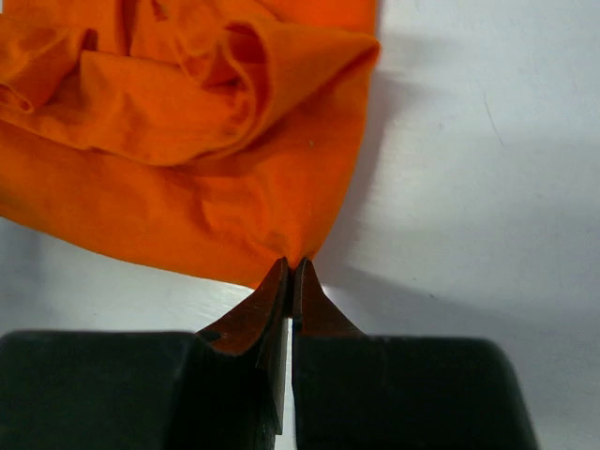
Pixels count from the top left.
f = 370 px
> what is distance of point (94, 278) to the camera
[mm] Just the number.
221
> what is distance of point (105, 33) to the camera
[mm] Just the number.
188
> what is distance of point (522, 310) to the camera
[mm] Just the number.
143
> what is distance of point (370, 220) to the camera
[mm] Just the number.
161
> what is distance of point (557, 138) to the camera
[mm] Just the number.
135
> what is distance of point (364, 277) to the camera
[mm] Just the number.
164
